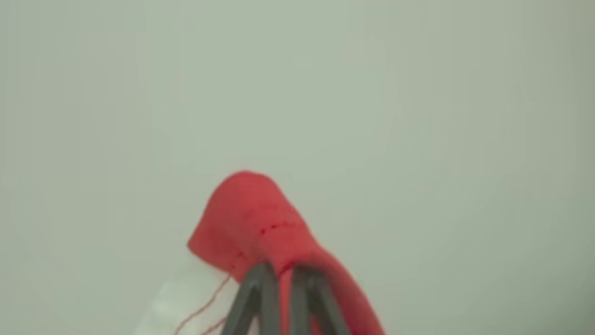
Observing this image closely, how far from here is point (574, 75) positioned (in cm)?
104.1

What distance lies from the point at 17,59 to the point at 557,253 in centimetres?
89.6

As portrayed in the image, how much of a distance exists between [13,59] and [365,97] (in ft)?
1.478

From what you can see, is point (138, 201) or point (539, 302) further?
point (539, 302)

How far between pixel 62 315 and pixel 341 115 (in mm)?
435

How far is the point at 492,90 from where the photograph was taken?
0.921m

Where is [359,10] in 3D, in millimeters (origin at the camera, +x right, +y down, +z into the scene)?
(89, -224, 798)

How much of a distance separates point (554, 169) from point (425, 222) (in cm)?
32.6

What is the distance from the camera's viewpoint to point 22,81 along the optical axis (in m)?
0.578

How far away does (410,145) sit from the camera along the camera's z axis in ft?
2.691

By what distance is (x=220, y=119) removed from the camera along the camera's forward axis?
679mm

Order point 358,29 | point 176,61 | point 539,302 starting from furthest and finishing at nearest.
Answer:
point 539,302
point 358,29
point 176,61

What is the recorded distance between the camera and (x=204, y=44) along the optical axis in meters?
0.677

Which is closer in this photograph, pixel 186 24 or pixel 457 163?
pixel 186 24

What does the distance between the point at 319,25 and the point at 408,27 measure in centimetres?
16.0

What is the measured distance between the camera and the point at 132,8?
0.645m

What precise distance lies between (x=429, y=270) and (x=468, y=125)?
245mm

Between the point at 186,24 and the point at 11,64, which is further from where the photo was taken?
the point at 186,24

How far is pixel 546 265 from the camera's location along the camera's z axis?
947 millimetres

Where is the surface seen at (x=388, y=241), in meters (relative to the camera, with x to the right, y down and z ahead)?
(0.131, 0.108, 0.783)

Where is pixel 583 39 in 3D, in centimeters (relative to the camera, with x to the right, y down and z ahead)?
(55.2, -24.7, 106.8)

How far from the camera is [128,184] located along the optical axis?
61.7 cm

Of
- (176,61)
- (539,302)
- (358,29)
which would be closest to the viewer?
(176,61)
